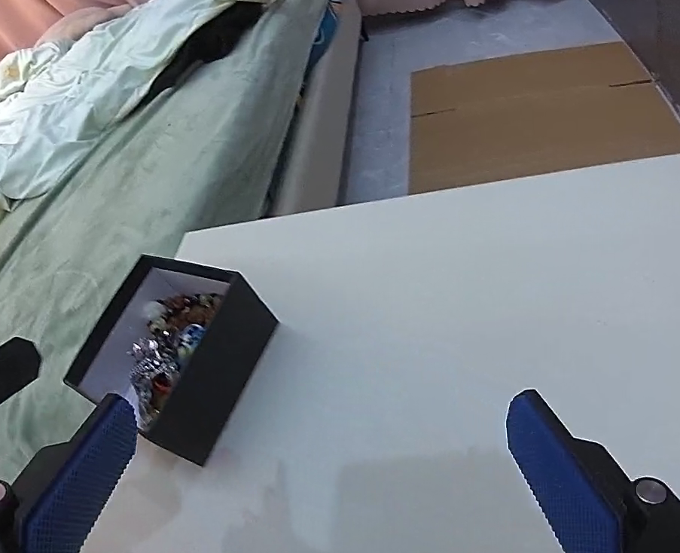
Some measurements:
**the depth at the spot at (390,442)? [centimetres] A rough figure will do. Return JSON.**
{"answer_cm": 25}

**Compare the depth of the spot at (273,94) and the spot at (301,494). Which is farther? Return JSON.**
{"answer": "spot at (273,94)"}

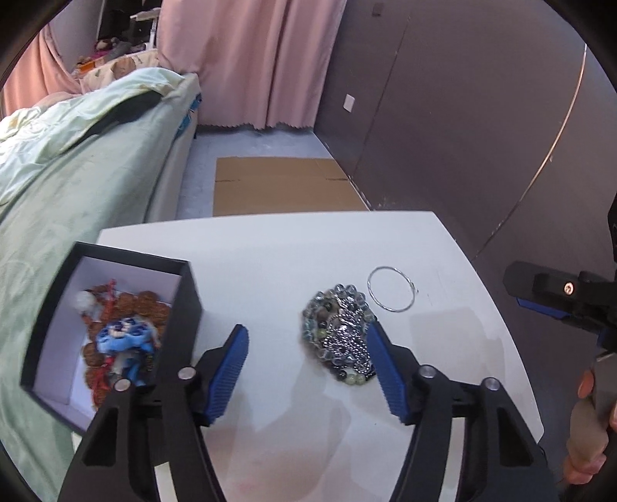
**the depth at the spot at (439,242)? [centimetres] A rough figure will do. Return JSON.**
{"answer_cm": 28}

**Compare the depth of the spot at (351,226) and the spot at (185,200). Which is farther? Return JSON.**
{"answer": "spot at (185,200)"}

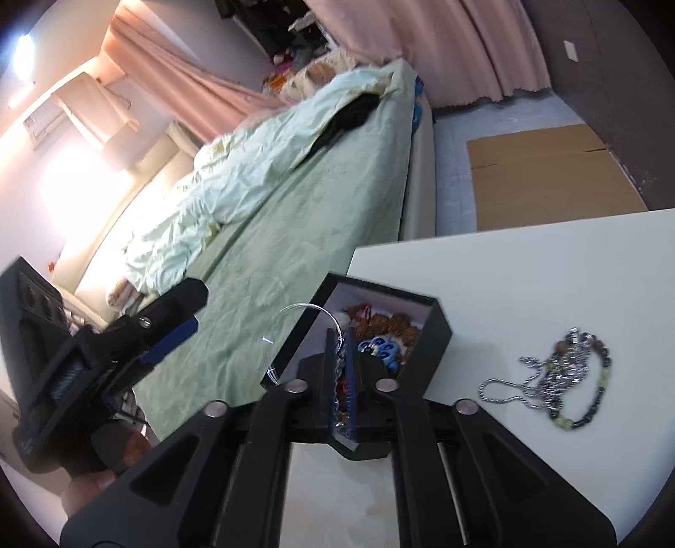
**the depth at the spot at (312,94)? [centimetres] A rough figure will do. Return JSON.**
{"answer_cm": 146}

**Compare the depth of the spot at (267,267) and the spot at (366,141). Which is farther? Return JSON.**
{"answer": "spot at (366,141)"}

